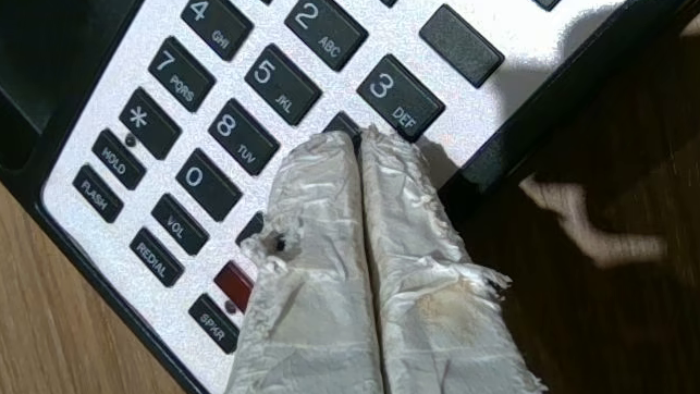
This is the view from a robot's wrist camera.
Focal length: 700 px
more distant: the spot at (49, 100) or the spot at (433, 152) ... spot at (49, 100)
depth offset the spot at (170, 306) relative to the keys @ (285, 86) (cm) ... 2.6
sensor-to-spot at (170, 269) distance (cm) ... 16.9
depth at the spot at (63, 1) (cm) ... 17.1
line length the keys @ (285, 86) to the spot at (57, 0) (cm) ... 7.1
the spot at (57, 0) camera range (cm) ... 17.1
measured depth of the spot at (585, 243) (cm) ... 17.0
